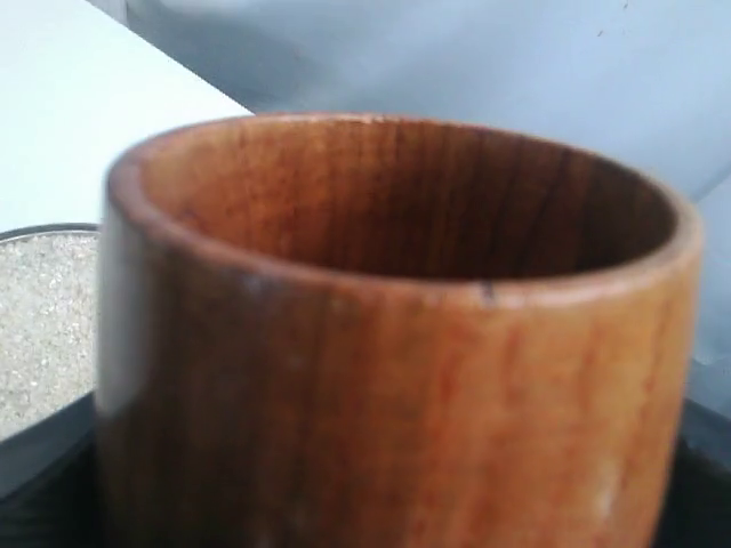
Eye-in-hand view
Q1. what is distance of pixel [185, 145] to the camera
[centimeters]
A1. 9.0 cm

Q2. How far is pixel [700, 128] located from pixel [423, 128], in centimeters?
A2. 54.0 cm

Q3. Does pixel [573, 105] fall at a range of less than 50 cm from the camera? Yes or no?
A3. no

